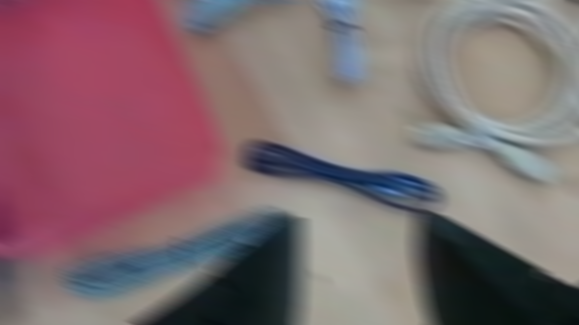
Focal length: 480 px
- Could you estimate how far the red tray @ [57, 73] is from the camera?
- 16.8 inches.
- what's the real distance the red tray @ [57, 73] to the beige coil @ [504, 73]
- 15.4 inches.
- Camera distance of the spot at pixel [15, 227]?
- 15.1 inches.
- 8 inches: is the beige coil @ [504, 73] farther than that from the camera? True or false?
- True.
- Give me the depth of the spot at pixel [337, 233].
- 14.8 inches.
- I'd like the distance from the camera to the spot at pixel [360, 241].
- 14.7 inches.
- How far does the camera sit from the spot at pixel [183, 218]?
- 15.1 inches.
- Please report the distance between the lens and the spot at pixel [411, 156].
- 15.4 inches.
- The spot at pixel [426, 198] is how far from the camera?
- 14.5 inches.
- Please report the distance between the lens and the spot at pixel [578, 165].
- 15.0 inches.
